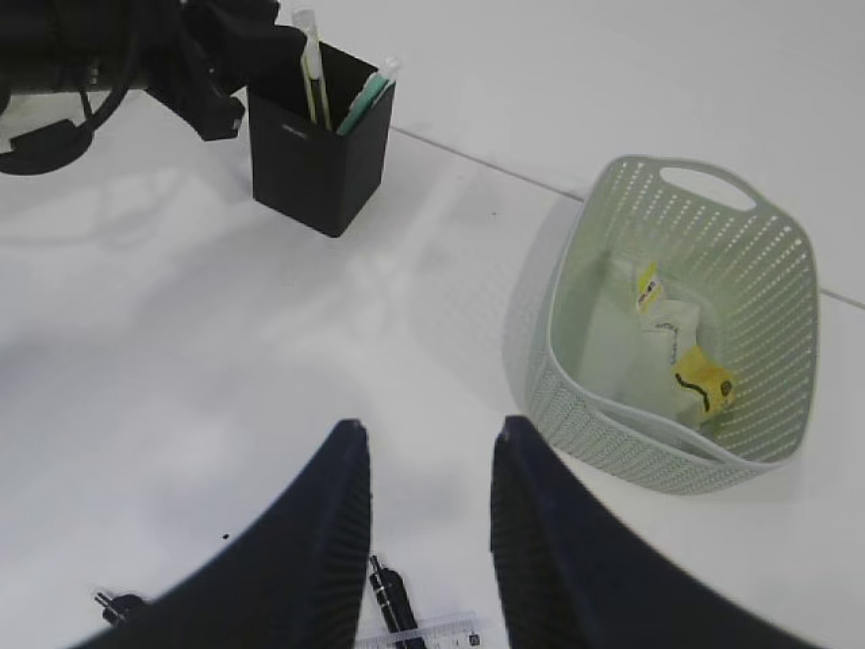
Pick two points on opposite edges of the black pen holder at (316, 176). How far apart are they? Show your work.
Physical span ≈ 9.5 cm
Edges: (251, 128), (385, 148)
Span in pixels = √((385 − 251)² + (148 − 128)²) = 135 px
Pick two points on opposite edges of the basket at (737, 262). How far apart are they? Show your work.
Physical span ≈ 15.9 cm
Edges: (548, 290), (815, 364)
Span in pixels = √((815 − 548)² + (364 − 290)²) = 277 px
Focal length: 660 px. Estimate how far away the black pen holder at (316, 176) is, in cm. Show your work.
Depth = focal length × physical span / span in pixels = 660 × 9.5 / 135 = 46.4 cm
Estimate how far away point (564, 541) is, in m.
0.078
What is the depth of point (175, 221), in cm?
48.0
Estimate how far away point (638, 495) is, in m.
0.415
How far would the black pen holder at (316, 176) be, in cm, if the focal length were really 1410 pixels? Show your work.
Depth = focal length × physical span / span in pixels = 1410 × 9.5 / 135 = 99.2 cm
